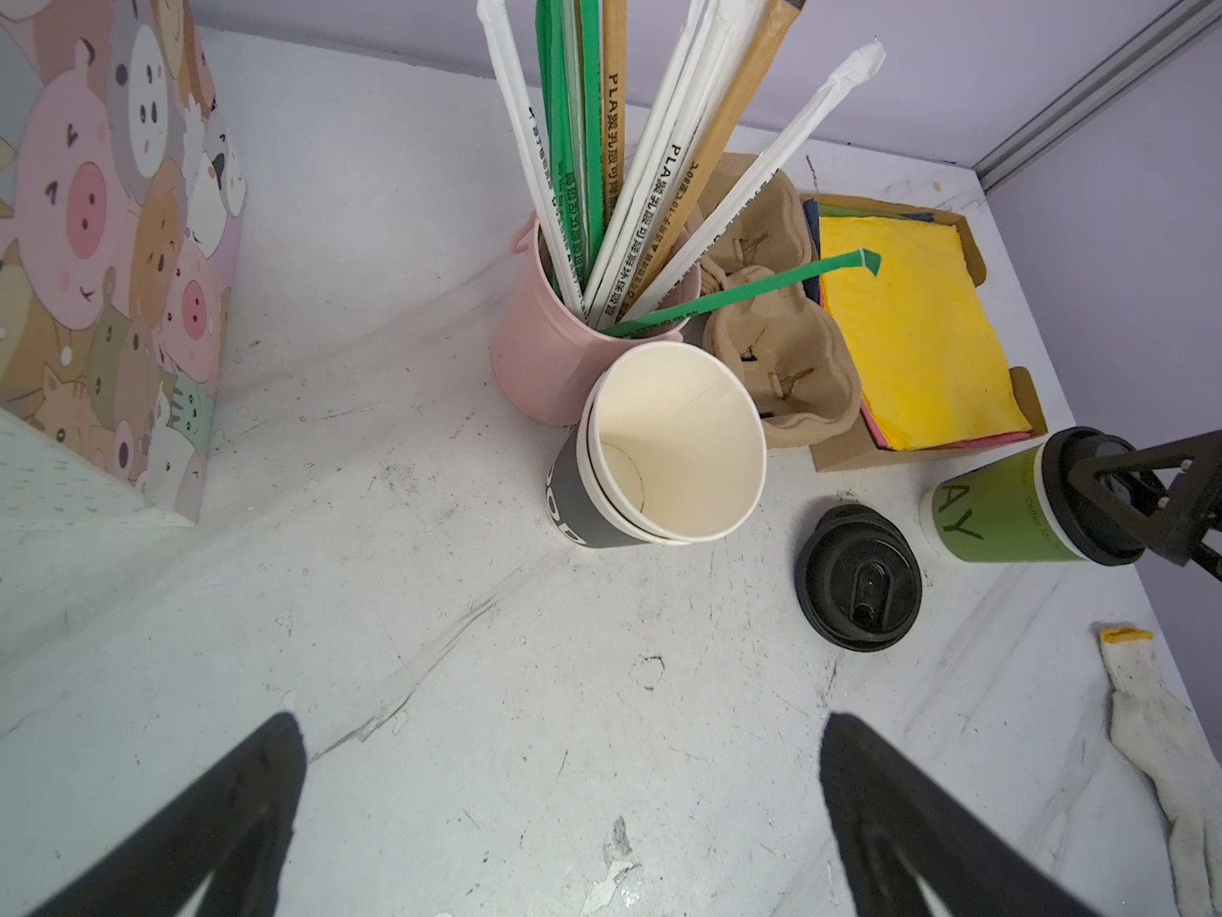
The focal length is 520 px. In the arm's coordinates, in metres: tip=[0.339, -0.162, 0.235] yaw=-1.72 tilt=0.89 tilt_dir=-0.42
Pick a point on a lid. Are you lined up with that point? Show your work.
Lid: at (1081, 507)
Spot straight below the gripper: (449, 693)
Offset right in the picture ~ 0.382 m
Offset up in the picture ~ 0.102 m
Picture right, in the arm's axes = (cos(yaw), sin(yaw)) = (cos(-1.72), sin(-1.72)) = (-0.149, -0.989)
Picture up, in the arm's axes = (-sin(yaw), cos(yaw)) = (0.989, -0.149)
Move = offset right * picture right + offset up * picture up = 0.382 * (-0.149, -0.989) + 0.102 * (0.989, -0.149) = (0.044, -0.393) m
Target = tip + move = (0.339, -0.162) + (0.044, -0.393) = (0.383, -0.555) m
Distance to move = sqrt(0.044**2 + (-0.393)**2) = 0.395 m
Lined up (within 0.02 m)? 0.395 >= 0.02, so no
